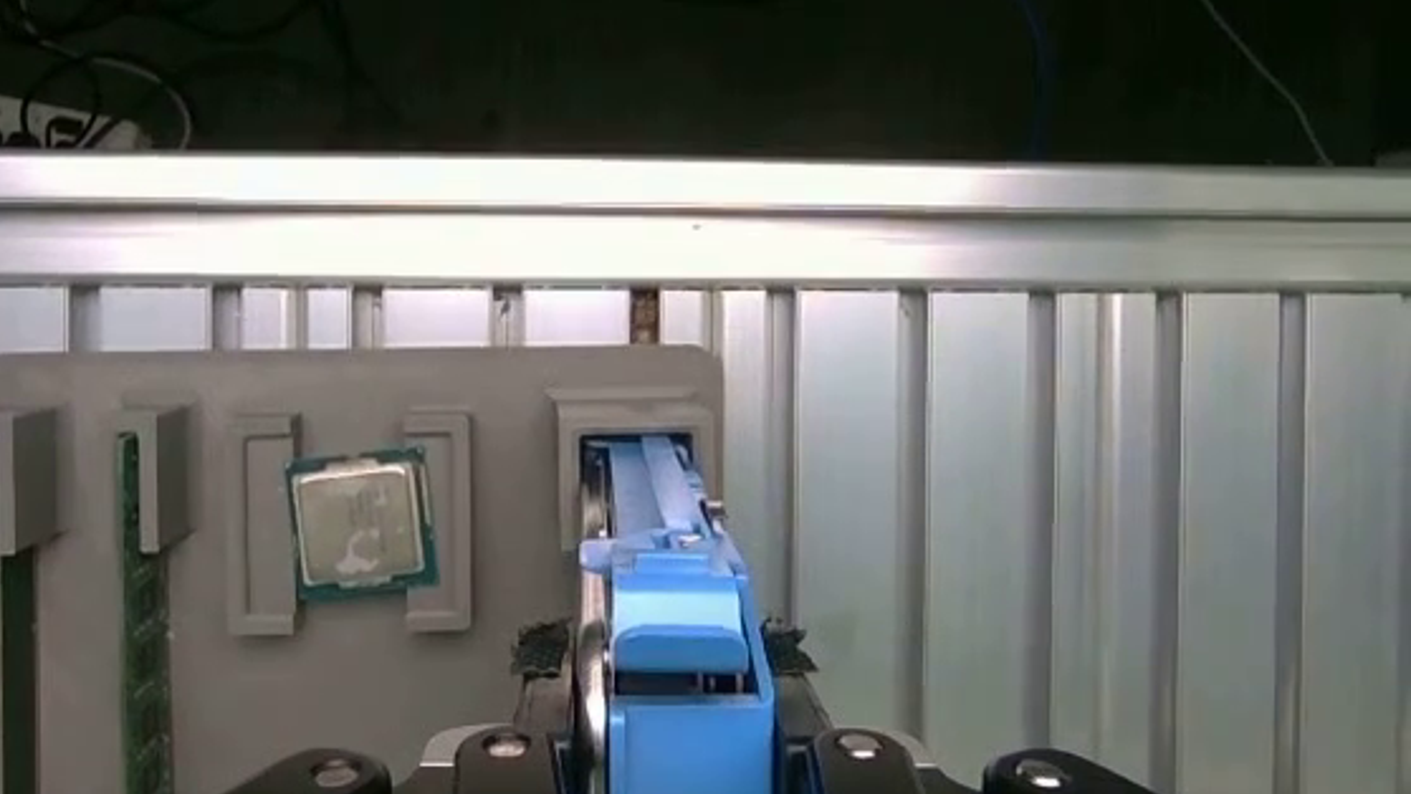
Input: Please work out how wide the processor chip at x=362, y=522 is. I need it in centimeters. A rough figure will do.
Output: about 4 centimeters
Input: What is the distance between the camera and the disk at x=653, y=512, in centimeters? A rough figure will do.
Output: about 18 centimeters
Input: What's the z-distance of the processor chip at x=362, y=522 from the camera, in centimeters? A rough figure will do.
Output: about 27 centimeters
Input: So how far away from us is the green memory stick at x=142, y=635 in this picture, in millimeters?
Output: about 259 millimeters
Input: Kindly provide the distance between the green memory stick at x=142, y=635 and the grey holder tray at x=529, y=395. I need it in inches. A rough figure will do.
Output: about 5 inches
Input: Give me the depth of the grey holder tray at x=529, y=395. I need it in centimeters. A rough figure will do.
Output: about 28 centimeters
